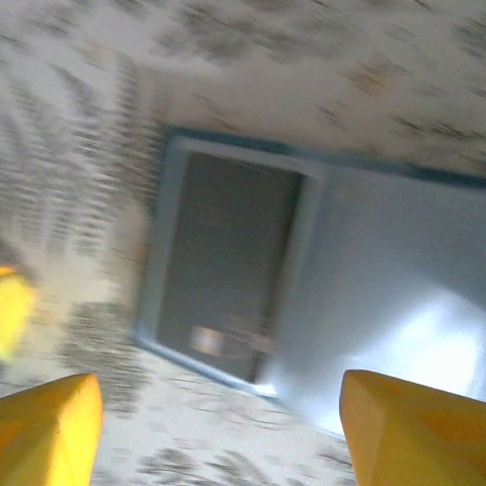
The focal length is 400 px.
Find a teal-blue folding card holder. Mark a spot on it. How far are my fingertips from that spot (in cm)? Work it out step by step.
Where the fingertips would meet: pixel (221, 393), depth ≈ 9.3 cm
Teal-blue folding card holder: pixel (376, 273), depth ≈ 13.6 cm
Ahead = object depth - fingertip depth = 13.6 - 9.3 = 4.3 cm
Right of the fingertips ≈ 5.4 cm
Down from the fingertips ≈ -2.5 cm
Straight-line distance = √(ahead² + right² + down²) = √(4.3² + 5.4² + (-2.5)²) = 7.3 cm
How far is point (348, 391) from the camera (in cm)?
8.9
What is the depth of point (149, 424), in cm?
19.7
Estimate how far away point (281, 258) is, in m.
0.149
